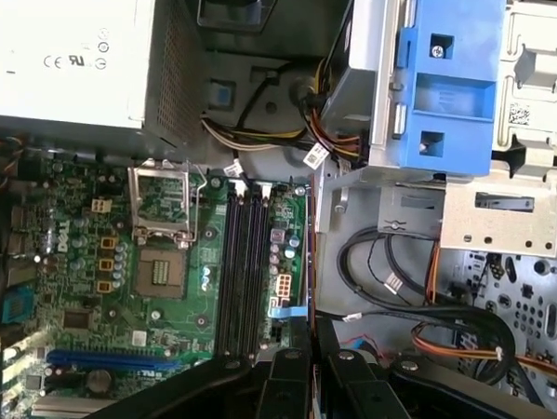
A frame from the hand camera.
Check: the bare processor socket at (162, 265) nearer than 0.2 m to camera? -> No.
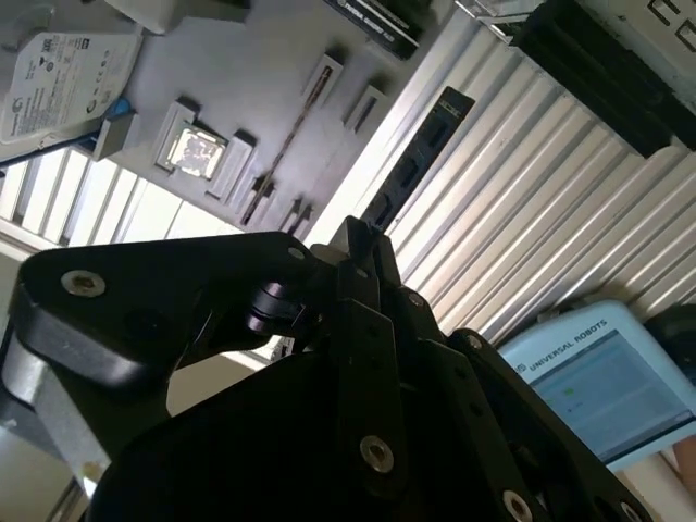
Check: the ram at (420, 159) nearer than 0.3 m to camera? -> Yes.
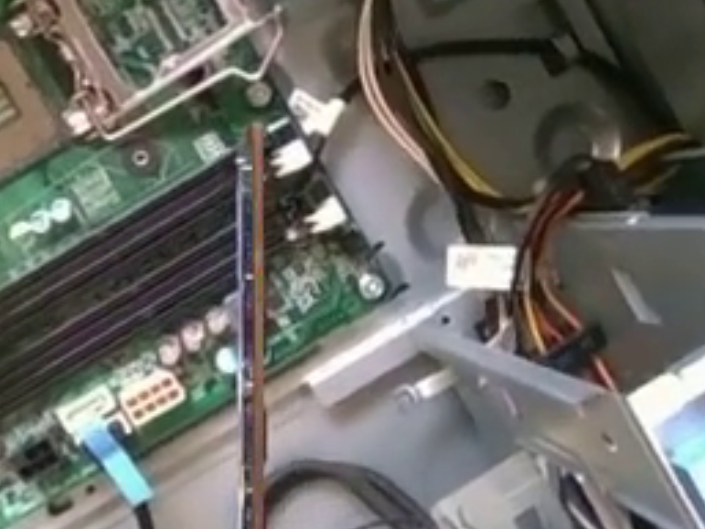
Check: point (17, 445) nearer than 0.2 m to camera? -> No.
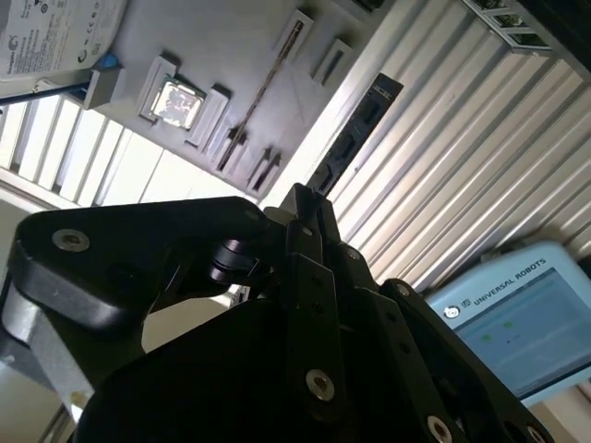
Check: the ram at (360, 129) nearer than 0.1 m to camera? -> No.
